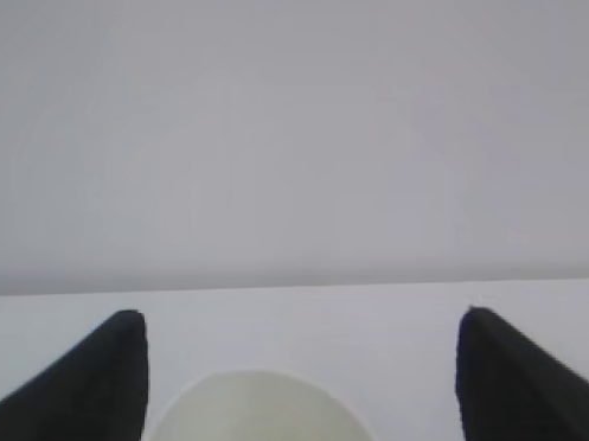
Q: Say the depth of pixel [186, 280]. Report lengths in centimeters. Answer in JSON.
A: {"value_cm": 45.9}
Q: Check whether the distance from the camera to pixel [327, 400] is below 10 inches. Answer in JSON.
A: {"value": true}
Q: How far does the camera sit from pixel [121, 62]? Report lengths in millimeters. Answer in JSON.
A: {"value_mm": 363}
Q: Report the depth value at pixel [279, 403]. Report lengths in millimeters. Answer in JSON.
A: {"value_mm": 220}
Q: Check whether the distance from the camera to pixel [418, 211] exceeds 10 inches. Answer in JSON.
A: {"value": true}
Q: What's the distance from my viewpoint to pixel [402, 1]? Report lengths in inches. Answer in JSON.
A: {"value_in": 15.2}
